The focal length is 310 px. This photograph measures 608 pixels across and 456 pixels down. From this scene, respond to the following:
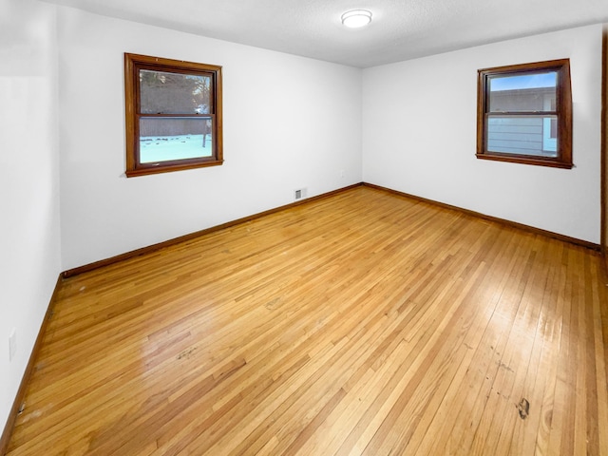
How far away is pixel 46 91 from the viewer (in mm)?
2426

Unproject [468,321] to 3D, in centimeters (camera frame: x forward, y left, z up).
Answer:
(228, -121, -69)

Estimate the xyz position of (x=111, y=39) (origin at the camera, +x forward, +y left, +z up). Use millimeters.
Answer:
(2998, 1860, 1824)

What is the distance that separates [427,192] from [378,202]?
0.89 m

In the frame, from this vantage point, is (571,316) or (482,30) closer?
(571,316)

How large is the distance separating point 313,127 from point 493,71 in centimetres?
273

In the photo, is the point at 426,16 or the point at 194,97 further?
the point at 194,97

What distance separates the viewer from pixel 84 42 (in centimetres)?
285

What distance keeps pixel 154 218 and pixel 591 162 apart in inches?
199

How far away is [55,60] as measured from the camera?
2680 mm

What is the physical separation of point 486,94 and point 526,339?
377 centimetres

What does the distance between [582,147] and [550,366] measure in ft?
9.89

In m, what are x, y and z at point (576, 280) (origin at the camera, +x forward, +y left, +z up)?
(2.87, -2.52, -0.49)

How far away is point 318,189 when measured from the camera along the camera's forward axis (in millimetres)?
5746

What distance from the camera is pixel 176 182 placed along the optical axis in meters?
3.71

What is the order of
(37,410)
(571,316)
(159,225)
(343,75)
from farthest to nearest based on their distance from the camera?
(343,75), (159,225), (571,316), (37,410)

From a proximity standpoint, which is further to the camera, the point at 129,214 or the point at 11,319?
the point at 129,214

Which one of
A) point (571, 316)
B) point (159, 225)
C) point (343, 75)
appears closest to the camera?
point (571, 316)

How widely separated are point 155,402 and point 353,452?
1031 millimetres

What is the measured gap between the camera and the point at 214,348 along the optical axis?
2.03 metres

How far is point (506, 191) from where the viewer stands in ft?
14.3

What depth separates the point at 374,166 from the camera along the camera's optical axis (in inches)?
251

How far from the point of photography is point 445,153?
5.10 meters
